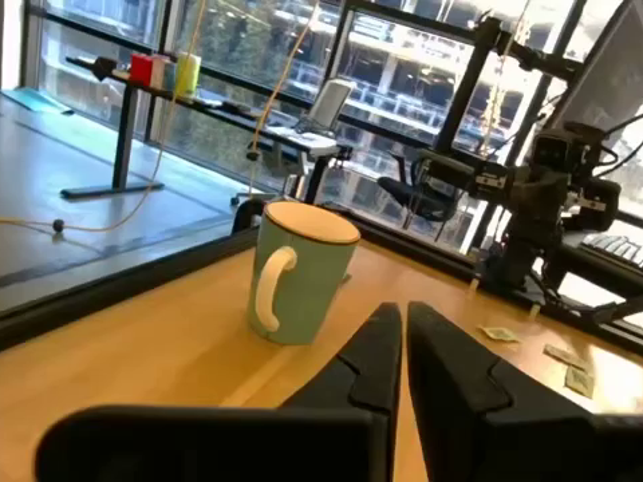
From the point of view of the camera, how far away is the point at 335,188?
11.792 feet

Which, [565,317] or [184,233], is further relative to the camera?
[184,233]

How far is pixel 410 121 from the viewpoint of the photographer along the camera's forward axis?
10.782ft

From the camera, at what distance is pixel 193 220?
2916 millimetres

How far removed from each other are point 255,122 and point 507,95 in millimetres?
1787

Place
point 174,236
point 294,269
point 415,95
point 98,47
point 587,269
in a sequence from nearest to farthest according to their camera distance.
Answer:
point 294,269 < point 587,269 < point 174,236 < point 415,95 < point 98,47

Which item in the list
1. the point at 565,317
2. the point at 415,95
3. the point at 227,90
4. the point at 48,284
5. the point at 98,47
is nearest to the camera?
the point at 565,317

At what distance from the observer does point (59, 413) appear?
0.935ft

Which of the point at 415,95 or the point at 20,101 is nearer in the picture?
the point at 415,95

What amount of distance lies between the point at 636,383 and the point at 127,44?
14.413 feet

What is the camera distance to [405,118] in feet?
10.82

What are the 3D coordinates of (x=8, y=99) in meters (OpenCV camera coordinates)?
(-2.892, -1.311, 4.204)

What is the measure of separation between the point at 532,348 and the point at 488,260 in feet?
0.78

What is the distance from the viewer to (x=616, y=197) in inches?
20.13

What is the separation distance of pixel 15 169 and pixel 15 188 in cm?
32.3

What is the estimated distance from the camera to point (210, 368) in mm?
362

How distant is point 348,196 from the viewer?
357.1 centimetres

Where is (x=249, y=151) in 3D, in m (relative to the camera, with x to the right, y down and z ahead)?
(-0.346, -0.435, 2.155)

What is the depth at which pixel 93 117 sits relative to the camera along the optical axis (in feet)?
13.86

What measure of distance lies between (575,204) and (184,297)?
1.672 feet

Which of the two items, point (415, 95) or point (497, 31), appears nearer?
point (497, 31)

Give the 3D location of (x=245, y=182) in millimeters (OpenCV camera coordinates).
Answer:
(-628, -489, 3706)

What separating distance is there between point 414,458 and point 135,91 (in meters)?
2.87
